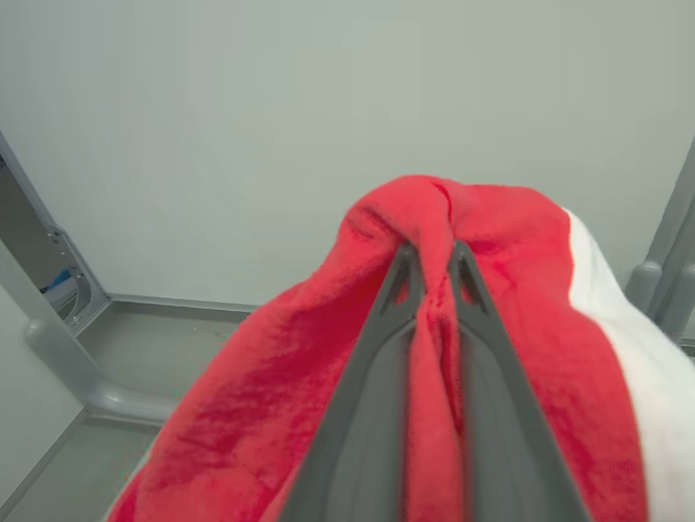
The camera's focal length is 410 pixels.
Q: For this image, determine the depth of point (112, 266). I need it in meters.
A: Around 0.830 meters
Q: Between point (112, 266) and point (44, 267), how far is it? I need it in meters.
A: Around 0.128 meters
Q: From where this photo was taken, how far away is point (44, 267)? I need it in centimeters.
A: Around 84.4 centimeters
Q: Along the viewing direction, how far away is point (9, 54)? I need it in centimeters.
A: Around 57.9 centimeters
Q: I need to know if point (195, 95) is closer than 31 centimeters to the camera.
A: No
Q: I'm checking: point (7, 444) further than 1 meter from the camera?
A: No
